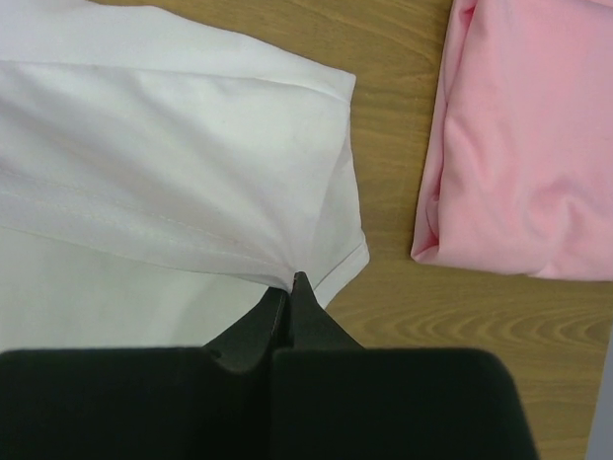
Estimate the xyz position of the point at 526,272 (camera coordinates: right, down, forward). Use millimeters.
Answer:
(143, 28, 249)

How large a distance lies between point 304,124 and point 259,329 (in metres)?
0.14

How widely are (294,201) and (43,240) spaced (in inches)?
4.97

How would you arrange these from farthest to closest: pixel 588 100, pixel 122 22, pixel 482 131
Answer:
pixel 588 100 → pixel 482 131 → pixel 122 22

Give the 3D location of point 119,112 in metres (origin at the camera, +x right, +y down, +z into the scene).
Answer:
(-0.089, -0.056, 0.184)

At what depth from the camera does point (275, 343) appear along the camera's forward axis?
8.3cm

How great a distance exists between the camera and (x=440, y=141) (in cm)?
23.0

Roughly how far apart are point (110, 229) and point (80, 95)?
2.51 inches

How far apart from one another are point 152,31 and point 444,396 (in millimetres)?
207

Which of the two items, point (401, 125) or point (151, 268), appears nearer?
point (151, 268)

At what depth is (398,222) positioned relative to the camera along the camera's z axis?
0.24 metres

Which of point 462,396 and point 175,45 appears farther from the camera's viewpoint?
point 175,45

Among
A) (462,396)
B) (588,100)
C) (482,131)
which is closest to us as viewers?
(462,396)

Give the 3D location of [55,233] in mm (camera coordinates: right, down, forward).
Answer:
(-122, 2, 187)

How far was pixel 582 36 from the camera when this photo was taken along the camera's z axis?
9.23 inches

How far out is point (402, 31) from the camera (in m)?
0.22

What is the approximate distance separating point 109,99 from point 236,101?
6.0 cm

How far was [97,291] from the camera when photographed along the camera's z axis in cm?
19.6

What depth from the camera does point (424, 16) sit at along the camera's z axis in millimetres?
227

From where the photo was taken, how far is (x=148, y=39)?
0.18 meters

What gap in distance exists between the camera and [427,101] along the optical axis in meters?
0.23

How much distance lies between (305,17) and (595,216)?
226 mm

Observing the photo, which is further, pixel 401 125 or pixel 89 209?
pixel 401 125
